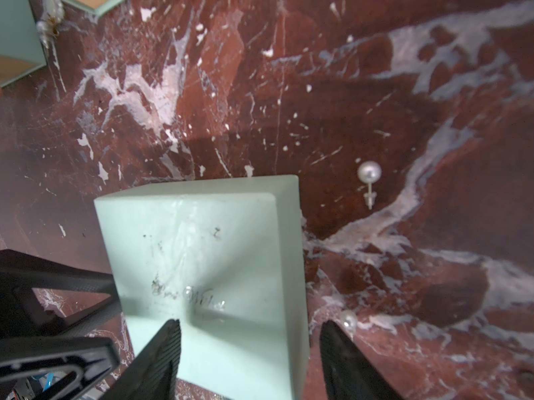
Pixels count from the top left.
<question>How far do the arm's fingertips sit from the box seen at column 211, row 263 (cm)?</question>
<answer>3.3 centimetres.</answer>
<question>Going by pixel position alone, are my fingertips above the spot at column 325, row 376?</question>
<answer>Yes.</answer>
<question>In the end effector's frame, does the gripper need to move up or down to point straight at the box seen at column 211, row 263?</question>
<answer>Up.</answer>
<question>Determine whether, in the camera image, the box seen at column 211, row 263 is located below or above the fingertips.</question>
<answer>Above.</answer>
